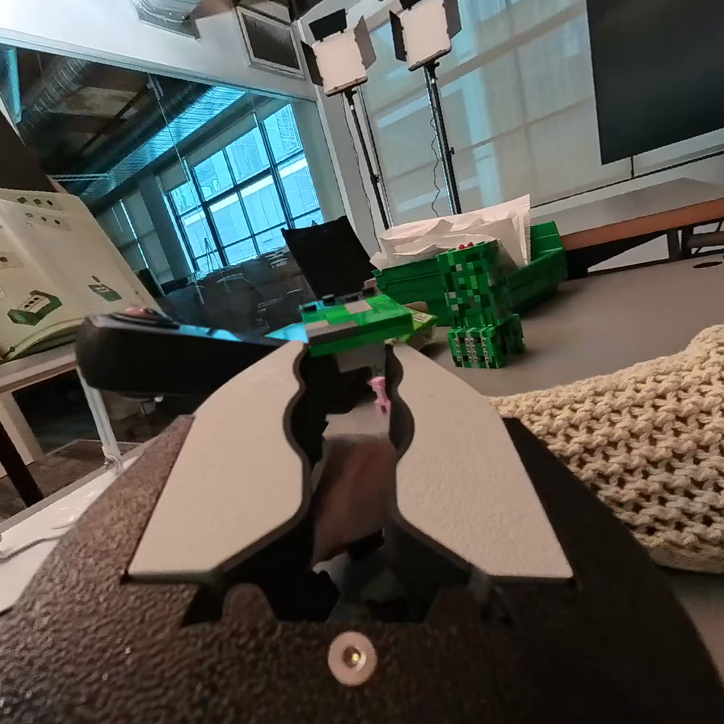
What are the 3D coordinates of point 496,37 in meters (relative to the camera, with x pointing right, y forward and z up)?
(1.149, 3.687, 2.810)

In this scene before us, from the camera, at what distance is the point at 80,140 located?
4.69m

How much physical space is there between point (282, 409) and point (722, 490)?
0.605 feet

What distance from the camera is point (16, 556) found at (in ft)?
1.17

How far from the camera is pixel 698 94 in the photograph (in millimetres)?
2187

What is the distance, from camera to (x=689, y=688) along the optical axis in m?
0.05

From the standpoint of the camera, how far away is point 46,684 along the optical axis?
4.7 cm

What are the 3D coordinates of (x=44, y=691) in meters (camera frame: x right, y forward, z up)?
(-0.039, 0.047, -0.040)

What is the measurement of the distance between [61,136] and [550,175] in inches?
202.37

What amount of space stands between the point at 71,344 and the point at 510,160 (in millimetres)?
4380

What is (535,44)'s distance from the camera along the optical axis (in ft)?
11.72

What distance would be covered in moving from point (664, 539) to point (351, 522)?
13.9 centimetres

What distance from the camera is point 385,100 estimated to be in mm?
4294

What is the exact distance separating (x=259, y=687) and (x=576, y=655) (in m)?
0.04

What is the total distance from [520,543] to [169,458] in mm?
67

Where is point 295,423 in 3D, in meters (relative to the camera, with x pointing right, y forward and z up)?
(-0.016, 0.097, -0.015)

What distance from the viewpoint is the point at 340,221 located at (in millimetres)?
1813

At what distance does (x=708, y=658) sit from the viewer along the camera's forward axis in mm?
54
